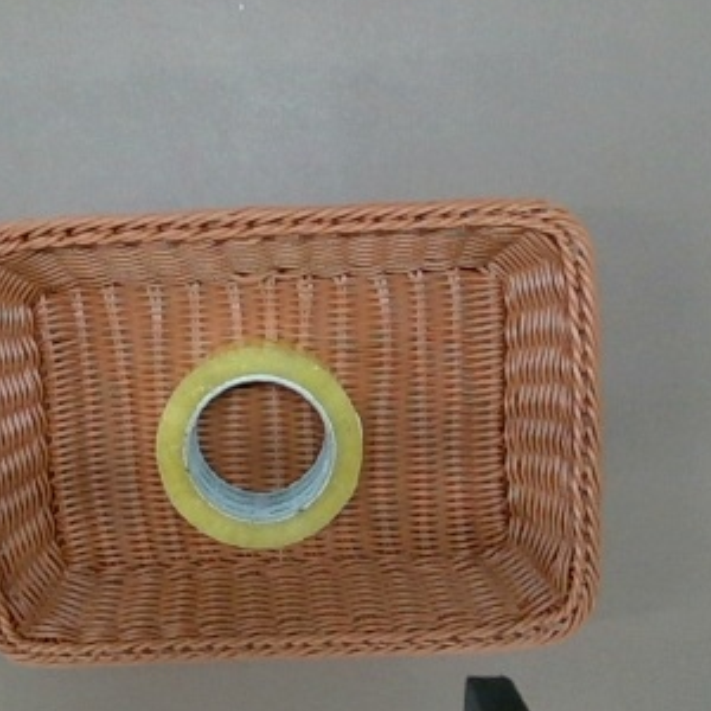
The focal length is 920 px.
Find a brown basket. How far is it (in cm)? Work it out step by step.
Location: (449, 311)
Edge pixels: (267, 209), (281, 654)
Size in the image = √((281 − 267)² + (654 − 209)²) = 445 px
Real size ≈ 23.9 cm
Depth = focal length × real size ÷ size in the image = 920 × 23.9 ÷ 445 = 49.4 cm
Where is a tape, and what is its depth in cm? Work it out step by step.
Location: (259, 520)
Edge pixels: (187, 519), (331, 375)
Size in the image = √((331 − 187)² + (519 − 375)²) = 204 px
Real size ≈ 11.3 cm
Depth = focal length × real size ÷ size in the image = 920 × 11.3 ÷ 204 = 51.0 cm
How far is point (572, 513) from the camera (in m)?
0.499
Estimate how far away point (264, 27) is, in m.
0.527
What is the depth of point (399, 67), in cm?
52.9
